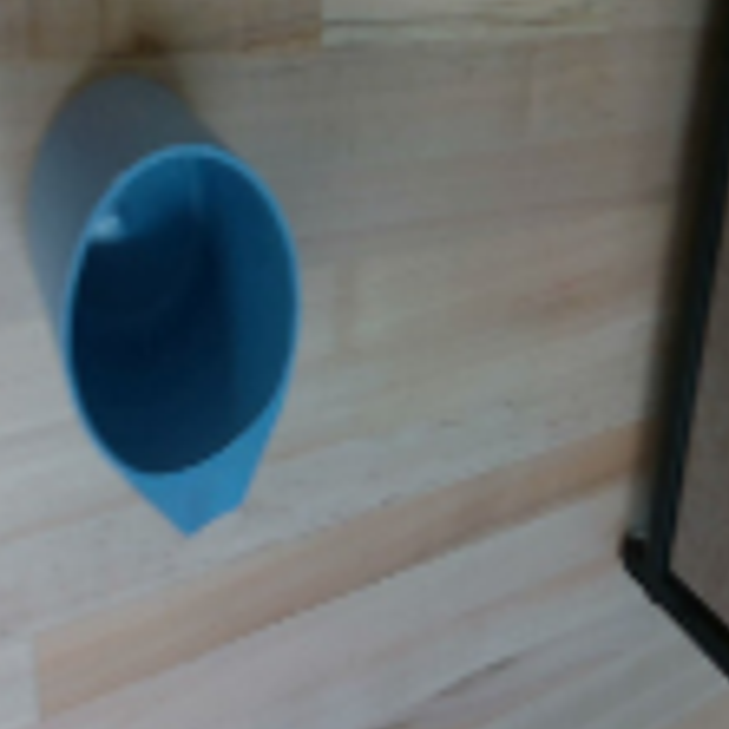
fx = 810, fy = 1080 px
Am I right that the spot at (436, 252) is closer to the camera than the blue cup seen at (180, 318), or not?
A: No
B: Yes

A

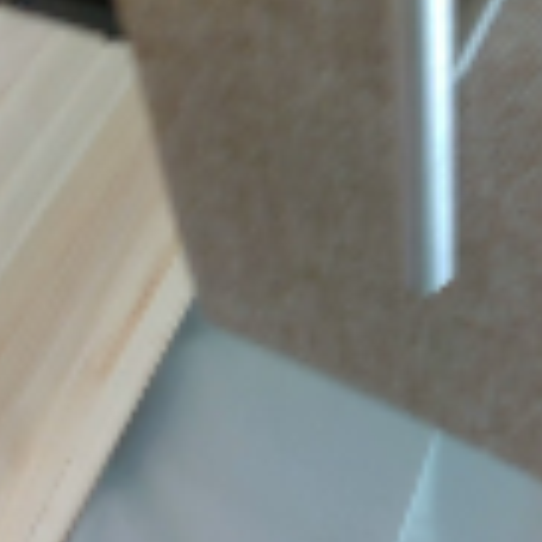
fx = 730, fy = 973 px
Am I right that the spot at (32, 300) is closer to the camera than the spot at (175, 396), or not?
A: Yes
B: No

A

